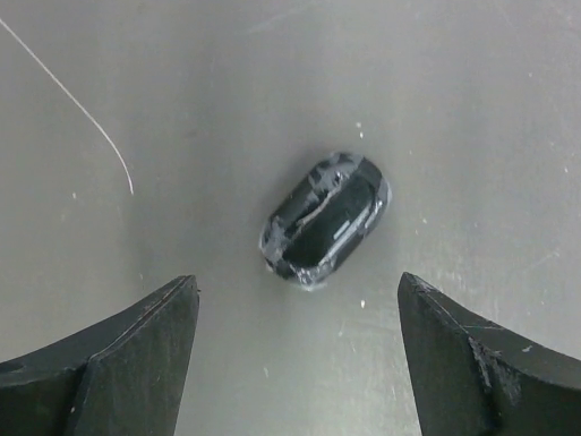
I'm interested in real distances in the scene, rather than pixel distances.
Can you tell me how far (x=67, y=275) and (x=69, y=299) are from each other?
0.011 meters

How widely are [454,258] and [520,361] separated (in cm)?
15.0

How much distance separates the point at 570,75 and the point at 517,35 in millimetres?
35

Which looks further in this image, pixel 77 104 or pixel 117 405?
pixel 77 104

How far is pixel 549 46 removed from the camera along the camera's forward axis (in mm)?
226

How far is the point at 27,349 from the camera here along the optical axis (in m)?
0.209

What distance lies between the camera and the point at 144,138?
0.702 ft

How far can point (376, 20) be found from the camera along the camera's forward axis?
0.726 ft

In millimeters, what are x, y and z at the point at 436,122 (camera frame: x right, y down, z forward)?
(73, -48, 222)

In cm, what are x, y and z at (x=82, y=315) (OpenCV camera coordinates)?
(-10.0, 4.7, 21.1)

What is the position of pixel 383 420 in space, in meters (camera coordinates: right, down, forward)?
(0.047, 0.102, 0.219)

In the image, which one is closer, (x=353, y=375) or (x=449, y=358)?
(x=449, y=358)

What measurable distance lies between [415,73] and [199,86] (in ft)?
0.350

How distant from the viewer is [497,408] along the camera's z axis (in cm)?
7.5

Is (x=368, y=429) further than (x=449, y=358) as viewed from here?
Yes

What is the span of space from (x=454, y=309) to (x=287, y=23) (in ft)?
0.543

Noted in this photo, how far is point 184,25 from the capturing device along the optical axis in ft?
0.708

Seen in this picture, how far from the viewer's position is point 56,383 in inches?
2.59

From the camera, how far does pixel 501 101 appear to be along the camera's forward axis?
0.224m

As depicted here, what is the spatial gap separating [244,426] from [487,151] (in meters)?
0.184

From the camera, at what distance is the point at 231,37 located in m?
0.217
